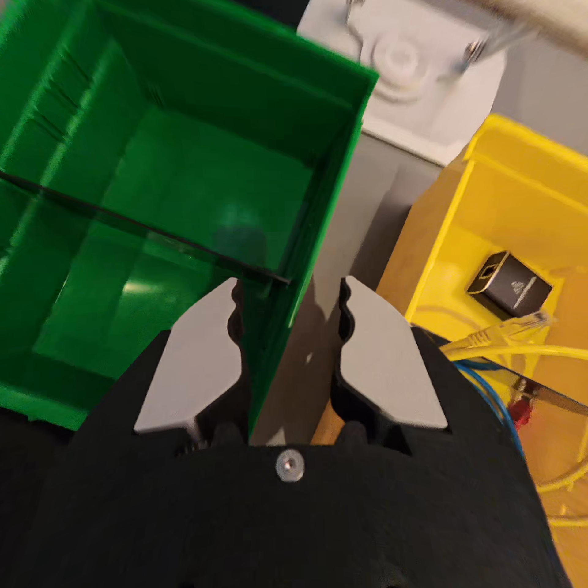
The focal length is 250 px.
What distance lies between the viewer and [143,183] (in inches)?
9.25

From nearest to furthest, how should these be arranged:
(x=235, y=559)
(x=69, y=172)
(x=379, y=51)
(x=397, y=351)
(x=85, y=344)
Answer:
(x=235, y=559)
(x=397, y=351)
(x=69, y=172)
(x=85, y=344)
(x=379, y=51)

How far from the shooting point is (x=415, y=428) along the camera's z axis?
0.198 feet

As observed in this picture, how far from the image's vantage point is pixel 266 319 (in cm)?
22.9

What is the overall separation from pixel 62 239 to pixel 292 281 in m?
0.200

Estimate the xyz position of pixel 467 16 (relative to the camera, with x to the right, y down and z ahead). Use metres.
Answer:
(0.199, -0.318, 0.283)

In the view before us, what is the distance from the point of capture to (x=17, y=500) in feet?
0.635

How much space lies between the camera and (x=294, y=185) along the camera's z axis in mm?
249

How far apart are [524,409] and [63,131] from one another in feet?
1.499

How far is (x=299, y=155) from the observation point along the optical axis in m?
0.245

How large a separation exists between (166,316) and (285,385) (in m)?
0.129

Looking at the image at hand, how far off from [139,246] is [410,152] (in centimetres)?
29.0

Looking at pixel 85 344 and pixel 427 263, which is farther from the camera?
pixel 85 344

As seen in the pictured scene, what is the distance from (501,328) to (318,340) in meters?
0.140

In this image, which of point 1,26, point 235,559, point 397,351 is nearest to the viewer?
point 235,559

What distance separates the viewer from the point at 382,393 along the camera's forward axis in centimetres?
6.9

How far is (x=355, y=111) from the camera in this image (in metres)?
0.177

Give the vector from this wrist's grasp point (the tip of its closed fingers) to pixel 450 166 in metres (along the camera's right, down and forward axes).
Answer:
(0.122, -0.092, 0.045)

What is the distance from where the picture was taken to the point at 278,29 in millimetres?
151

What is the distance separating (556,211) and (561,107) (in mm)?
200

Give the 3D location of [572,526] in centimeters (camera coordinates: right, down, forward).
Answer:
(20.6, 17.2, 18.2)

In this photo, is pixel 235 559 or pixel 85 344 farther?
pixel 85 344

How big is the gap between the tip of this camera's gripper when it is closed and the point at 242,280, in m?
0.106

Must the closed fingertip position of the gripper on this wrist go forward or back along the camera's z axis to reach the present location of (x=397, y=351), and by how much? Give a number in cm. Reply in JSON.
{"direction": "back", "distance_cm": 6.3}

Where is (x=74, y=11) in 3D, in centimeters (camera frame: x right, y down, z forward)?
(-14.6, -18.8, 16.4)

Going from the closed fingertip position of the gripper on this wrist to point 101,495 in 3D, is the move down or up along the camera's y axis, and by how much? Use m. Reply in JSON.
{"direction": "down", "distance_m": 0.047}
